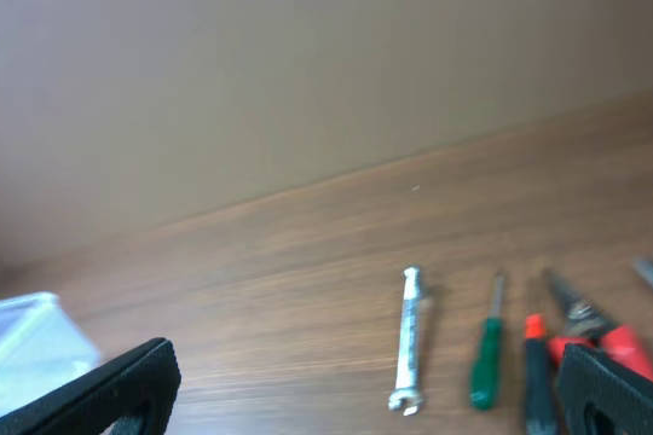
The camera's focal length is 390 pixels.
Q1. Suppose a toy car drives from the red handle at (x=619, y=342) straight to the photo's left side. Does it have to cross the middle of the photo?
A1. yes

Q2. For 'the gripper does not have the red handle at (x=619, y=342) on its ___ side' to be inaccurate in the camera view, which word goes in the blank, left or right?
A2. right

